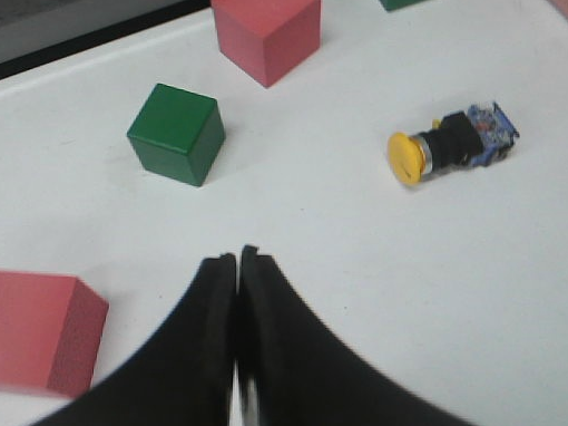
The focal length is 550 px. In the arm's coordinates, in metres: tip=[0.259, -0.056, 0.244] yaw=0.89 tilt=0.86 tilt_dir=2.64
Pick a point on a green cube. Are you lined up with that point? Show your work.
Green cube: at (175, 135)
Going straight down, the gripper lands at: (300, 412)
Offset right in the picture ≈ -0.075 m
Offset up in the picture ≈ 0.162 m
Picture right, in the arm's axes = (cos(yaw), sin(yaw)) = (cos(0.89), sin(0.89)) = (0.629, 0.777)
Picture up, in the arm's axes = (-sin(yaw), cos(yaw)) = (-0.777, 0.629)
Move = offset right × picture right + offset up × picture up = -0.075 × (0.629, 0.777) + 0.162 × (-0.777, 0.629) = (-0.173, 0.044) m
Target = tip + move = (0.259, -0.056) + (-0.173, 0.044) = (0.086, -0.012) m
Length of the move = √((-0.173)² + 0.044²) = 0.179 m
Lined up (within 0.02 m)? 0.179 ≥ 0.02, so no
